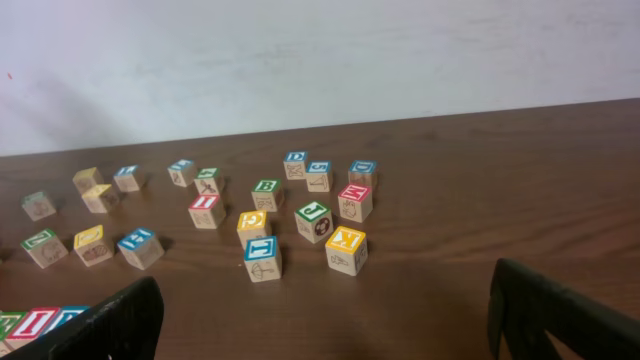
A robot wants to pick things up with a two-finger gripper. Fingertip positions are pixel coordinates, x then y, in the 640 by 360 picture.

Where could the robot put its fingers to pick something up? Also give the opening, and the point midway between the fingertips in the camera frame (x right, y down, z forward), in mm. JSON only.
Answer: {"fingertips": [[27, 271], [74, 240]], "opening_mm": 53, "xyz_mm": [-318, 93, 387]}

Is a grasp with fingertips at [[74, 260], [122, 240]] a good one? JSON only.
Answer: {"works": true}

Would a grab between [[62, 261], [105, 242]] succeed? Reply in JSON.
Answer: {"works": false, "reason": "finger_hits_object"}

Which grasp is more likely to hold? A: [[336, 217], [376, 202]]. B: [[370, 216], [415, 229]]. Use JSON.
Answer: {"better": "A", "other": "finger_hits_object"}

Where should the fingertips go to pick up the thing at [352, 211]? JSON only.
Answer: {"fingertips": [[337, 203], [377, 214]]}

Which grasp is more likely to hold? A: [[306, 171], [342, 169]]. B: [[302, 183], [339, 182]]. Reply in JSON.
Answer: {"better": "B", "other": "misses"}

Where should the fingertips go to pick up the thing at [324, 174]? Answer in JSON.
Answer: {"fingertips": [[302, 182], [340, 182]]}

